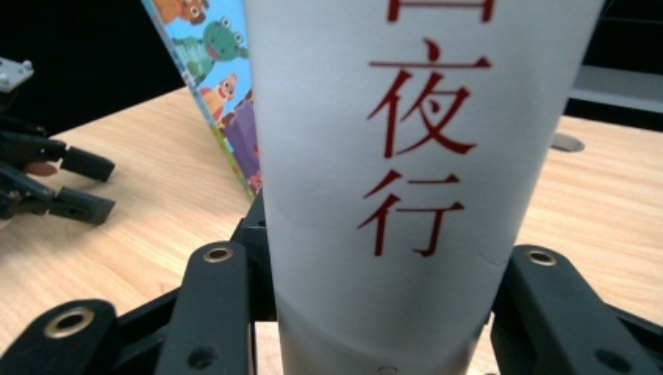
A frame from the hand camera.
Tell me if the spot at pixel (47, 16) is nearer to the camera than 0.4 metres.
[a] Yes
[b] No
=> b
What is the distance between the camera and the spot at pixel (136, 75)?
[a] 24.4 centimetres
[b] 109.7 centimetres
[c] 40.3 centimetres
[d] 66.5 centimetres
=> b
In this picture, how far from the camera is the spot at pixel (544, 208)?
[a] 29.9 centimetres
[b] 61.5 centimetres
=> a
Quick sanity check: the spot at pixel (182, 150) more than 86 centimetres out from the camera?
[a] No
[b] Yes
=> a
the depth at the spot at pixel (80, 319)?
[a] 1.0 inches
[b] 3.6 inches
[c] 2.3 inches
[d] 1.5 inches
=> c
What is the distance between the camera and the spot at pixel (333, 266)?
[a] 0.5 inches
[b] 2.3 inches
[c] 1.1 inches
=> b
